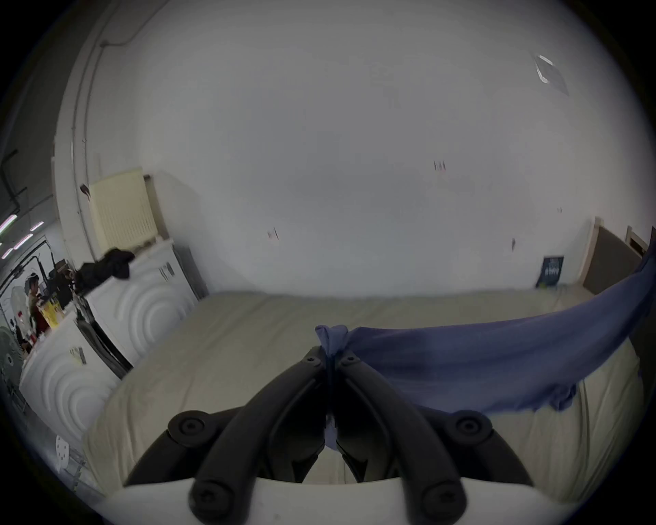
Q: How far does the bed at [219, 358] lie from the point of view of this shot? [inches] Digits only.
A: 20.8
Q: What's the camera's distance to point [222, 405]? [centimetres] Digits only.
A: 37.5
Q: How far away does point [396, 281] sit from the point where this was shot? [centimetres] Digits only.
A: 75.1
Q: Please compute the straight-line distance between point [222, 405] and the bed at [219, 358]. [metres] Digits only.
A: 0.184
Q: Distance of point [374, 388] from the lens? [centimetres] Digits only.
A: 6.6
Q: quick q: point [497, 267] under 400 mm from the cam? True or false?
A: false
